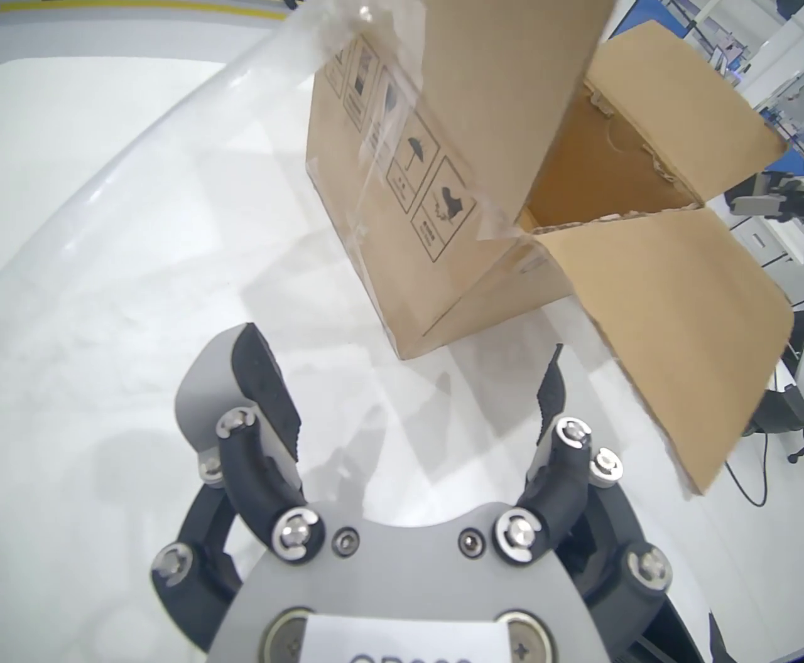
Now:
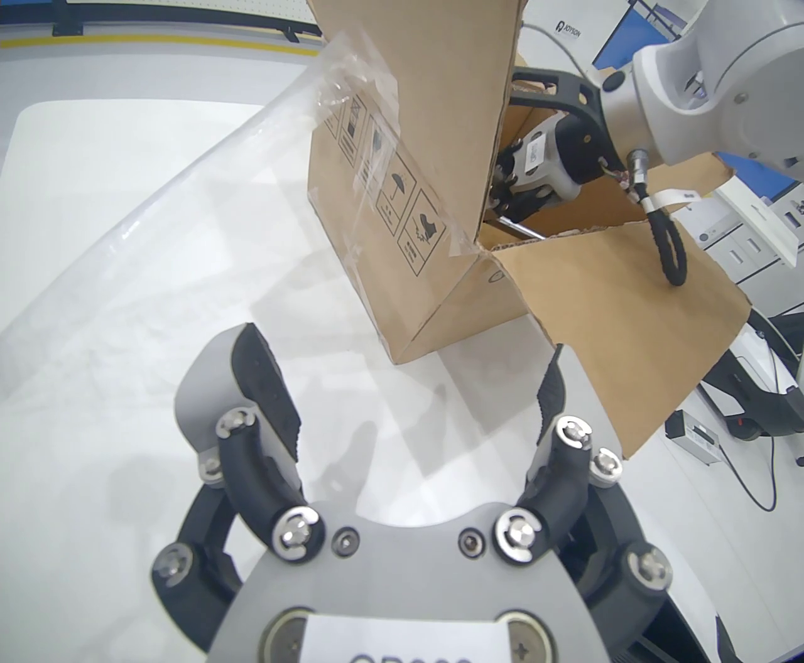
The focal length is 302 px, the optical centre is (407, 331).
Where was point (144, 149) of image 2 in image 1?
[123, 112]
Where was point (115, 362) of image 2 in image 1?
[86, 354]
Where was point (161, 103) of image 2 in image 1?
[144, 61]
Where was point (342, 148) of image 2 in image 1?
[347, 109]
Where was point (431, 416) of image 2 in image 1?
[440, 417]
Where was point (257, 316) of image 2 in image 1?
[250, 306]
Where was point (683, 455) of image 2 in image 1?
hidden
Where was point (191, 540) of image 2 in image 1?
on the gripper
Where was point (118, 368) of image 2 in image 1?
[89, 361]
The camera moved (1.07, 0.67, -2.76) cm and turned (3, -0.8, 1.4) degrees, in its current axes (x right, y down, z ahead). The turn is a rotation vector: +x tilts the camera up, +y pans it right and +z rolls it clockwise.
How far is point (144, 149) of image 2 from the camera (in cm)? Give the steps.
Match in image 1: (123, 112)
Lens distortion: too large to triangulate
Depth ≈ 30.7 cm
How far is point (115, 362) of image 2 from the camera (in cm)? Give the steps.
Match in image 1: (86, 354)
Lens distortion: too large to triangulate
Depth ≈ 21.4 cm
